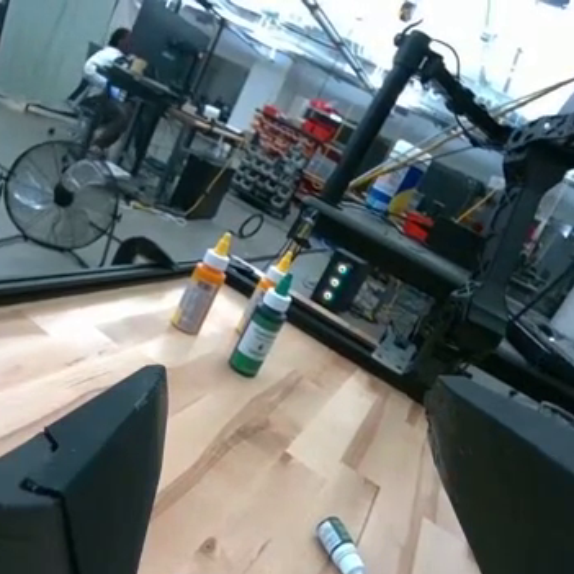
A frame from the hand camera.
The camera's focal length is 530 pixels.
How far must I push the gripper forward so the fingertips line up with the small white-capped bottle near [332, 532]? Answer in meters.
Around 0.203 meters.

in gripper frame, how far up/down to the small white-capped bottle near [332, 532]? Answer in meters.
Down: 0.230 meters.

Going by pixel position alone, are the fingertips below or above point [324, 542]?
Above.

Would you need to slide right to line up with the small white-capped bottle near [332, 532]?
Yes.

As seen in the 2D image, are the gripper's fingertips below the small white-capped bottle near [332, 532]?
No.

